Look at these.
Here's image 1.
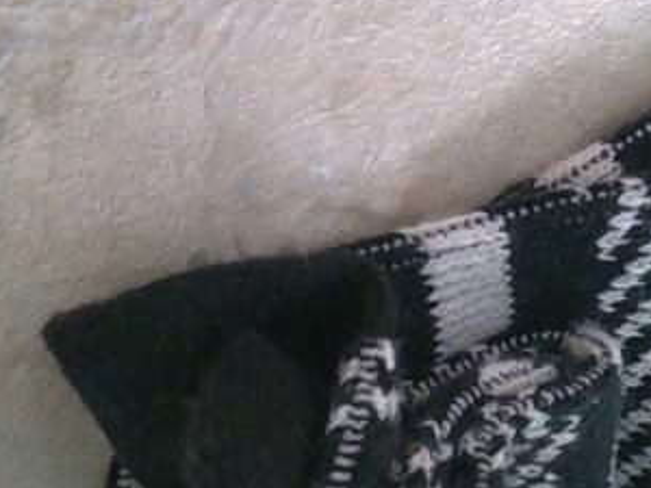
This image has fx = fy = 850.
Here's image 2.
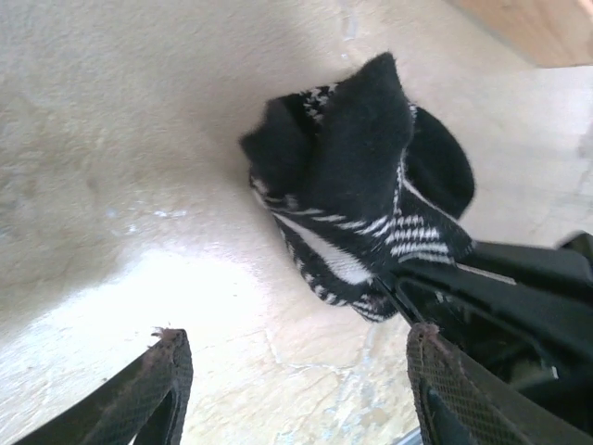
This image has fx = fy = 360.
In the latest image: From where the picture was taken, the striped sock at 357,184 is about 3.9 inches away.
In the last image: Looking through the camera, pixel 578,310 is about 4.8 inches away.
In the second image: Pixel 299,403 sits 7.5 inches from the camera.
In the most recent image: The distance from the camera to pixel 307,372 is 7.4 inches.
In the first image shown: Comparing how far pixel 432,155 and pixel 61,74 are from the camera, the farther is pixel 432,155.
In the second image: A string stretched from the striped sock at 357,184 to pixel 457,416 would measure 2.3 inches.
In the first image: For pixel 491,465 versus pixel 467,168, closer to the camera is pixel 491,465.
